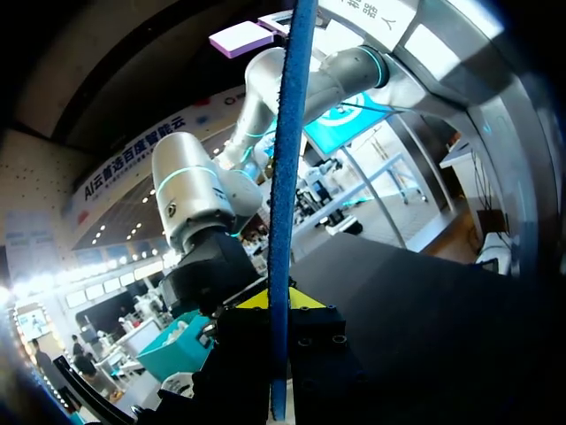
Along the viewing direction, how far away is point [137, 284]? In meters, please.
roughly 4.22 m
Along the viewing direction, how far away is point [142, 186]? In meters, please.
roughly 5.09 m
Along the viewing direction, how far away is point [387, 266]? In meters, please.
roughly 0.40 m
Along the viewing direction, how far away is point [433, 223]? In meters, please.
roughly 1.43 m
